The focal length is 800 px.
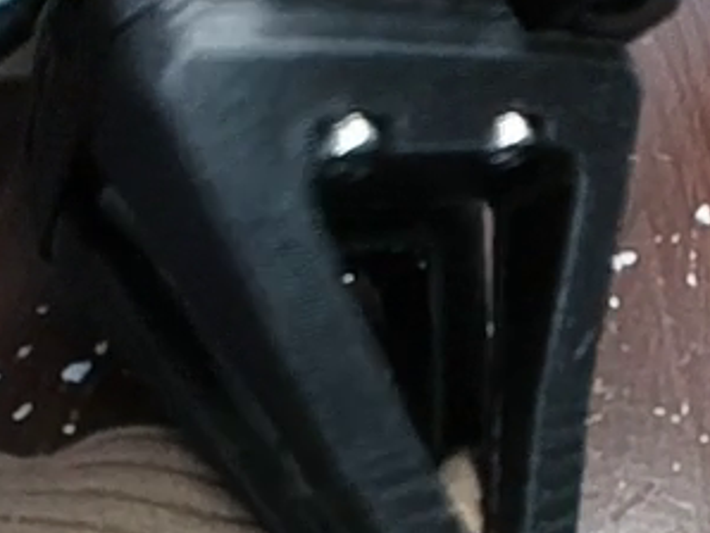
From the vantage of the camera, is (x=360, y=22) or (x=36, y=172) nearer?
(x=360, y=22)

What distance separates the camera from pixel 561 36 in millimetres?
90

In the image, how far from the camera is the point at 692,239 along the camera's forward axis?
17.5 centimetres

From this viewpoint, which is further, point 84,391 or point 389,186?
point 84,391

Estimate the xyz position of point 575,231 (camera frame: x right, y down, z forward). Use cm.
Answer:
(2.5, -0.4, 9.1)

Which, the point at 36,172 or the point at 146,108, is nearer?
the point at 146,108

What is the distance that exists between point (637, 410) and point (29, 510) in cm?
10.6

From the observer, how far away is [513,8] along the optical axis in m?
0.088

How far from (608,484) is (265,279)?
84mm

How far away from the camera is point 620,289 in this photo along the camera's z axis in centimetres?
16.1

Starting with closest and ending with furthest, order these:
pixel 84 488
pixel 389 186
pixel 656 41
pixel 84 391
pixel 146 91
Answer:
pixel 146 91 < pixel 389 186 < pixel 84 488 < pixel 84 391 < pixel 656 41

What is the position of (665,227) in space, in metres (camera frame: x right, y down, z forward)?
(0.072, -0.010, 0.177)

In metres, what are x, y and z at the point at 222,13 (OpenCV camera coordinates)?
(-0.012, -0.023, 0.070)

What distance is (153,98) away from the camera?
2.67 inches

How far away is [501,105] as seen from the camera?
3.36 inches

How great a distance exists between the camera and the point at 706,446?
0.446ft

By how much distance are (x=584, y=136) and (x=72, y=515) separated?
86mm

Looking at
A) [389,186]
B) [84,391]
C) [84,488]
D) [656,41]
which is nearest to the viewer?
[389,186]

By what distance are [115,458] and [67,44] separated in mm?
60

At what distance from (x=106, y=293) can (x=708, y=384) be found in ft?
0.372

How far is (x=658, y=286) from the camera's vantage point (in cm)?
16.3

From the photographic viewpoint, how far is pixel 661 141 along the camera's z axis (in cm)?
20.0

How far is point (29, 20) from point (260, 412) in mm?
50
